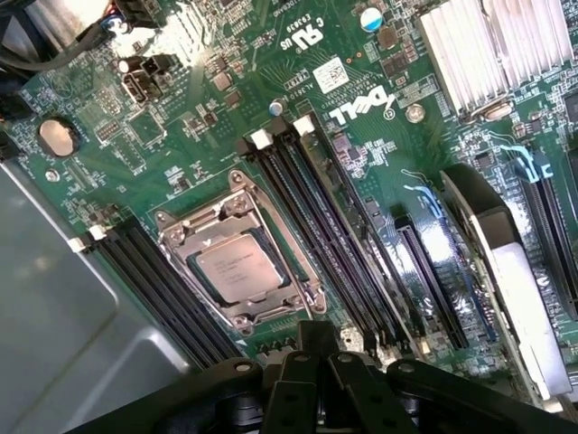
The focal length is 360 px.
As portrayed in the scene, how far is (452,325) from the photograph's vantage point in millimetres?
200

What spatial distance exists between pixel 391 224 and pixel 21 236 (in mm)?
208

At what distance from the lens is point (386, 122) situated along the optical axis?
0.165 m

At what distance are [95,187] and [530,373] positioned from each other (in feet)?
0.763

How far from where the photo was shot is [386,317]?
0.213 m

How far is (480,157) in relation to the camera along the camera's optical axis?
16.4 centimetres

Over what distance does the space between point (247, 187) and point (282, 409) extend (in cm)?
12.8

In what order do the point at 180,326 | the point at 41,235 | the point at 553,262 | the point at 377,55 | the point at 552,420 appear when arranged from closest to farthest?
the point at 552,420
the point at 377,55
the point at 553,262
the point at 41,235
the point at 180,326

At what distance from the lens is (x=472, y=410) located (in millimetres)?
80

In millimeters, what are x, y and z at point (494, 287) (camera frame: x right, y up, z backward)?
(69, -22, -118)

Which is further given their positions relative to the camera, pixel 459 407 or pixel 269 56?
pixel 269 56

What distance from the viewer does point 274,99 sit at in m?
0.168

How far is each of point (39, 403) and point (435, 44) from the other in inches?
9.72

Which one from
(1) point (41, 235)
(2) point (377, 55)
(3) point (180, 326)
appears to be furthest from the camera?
(3) point (180, 326)

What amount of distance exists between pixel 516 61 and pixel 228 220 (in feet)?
0.485

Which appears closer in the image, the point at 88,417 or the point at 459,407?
the point at 459,407

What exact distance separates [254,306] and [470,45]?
17.4cm

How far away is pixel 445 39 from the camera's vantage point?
5.40 inches

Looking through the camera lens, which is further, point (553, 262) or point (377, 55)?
point (553, 262)

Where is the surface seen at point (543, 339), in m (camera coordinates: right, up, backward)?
(0.089, -0.041, -0.122)

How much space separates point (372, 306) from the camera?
0.210 meters

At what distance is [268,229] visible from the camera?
0.649 feet

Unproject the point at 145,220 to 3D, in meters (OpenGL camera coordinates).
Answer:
(-0.086, 0.001, -0.215)
